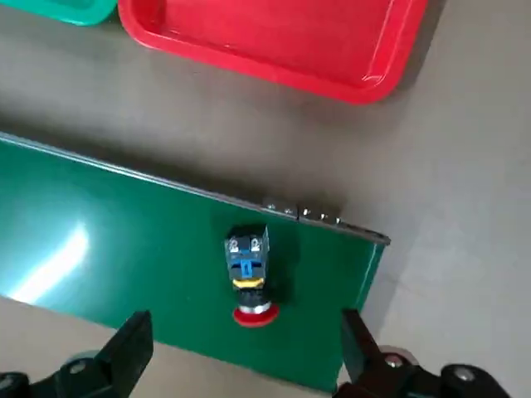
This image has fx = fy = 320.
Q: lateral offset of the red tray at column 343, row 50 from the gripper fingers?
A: Right 0.082 m.
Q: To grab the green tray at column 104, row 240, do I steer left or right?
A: Left.
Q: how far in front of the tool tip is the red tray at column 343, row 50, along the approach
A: 0.171 m.
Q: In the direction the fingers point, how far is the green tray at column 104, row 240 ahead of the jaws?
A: 0.134 m.
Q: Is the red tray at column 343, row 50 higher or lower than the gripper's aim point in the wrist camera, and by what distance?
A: Up 0.180 m.
